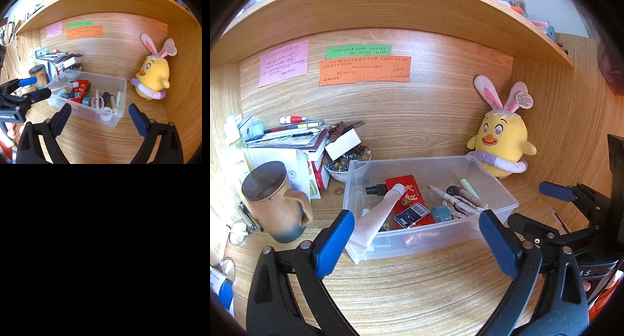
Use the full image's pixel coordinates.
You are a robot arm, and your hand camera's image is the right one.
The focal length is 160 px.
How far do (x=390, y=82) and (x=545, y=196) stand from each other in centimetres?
48.4

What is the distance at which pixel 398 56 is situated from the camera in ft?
0.941

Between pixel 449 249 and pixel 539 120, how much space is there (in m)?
0.382

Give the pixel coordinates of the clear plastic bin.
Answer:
(443, 236)

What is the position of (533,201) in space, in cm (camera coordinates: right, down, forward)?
(29.8, 8.8, 31.8)

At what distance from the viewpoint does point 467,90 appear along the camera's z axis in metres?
0.375

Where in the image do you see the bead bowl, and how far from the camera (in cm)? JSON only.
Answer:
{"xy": [339, 169], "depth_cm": 29.5}

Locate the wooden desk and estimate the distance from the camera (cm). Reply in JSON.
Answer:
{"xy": [417, 289], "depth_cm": 16.3}

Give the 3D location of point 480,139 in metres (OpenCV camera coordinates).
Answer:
(0.167, -0.074, 0.389)

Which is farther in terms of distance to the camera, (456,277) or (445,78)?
(445,78)

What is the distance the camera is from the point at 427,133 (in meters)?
0.413

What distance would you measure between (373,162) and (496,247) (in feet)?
0.809

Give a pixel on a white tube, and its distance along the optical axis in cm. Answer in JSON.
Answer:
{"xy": [379, 212], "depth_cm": 18.5}

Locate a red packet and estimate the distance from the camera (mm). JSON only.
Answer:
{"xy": [410, 199], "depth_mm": 263}

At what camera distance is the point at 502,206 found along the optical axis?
0.790 feet

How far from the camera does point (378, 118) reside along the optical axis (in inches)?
14.05

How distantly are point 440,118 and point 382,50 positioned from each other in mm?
227

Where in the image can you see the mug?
(278, 201)

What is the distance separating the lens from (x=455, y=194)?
0.968 feet

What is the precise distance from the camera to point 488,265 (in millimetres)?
194

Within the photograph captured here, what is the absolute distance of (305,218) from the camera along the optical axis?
0.204 metres

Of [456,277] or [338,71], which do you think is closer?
[456,277]

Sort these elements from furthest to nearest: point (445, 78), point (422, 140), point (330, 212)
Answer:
point (422, 140)
point (445, 78)
point (330, 212)
